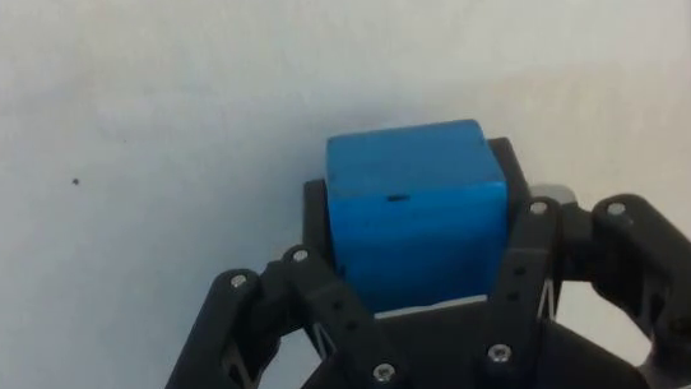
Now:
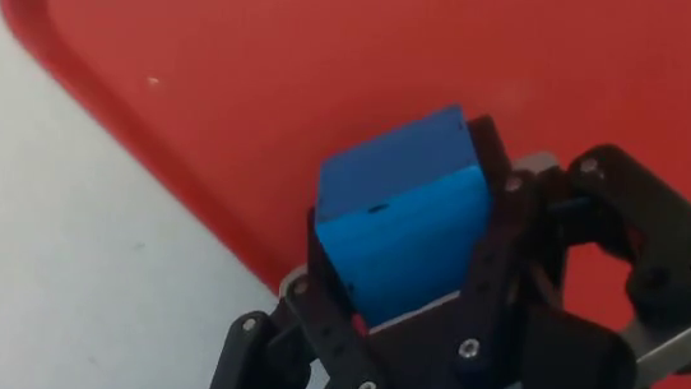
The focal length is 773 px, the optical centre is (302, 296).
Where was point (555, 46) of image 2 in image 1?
out of view
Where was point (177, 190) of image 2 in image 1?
out of view
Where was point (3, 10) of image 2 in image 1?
out of view
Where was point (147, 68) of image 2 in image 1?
out of view
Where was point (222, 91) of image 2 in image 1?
out of view
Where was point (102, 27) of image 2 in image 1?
out of view
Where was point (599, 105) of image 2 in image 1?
out of view
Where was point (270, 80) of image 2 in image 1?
out of view
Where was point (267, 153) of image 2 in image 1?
out of view
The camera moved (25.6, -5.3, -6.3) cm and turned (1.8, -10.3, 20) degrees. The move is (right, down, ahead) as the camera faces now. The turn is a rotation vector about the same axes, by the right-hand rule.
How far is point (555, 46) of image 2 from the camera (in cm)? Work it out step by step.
In image 1: out of view, so can't triangulate
Estimated depth ≈ 31.8 cm
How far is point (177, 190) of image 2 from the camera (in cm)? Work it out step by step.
In image 1: out of view, so can't triangulate
Estimated depth ≈ 34.2 cm
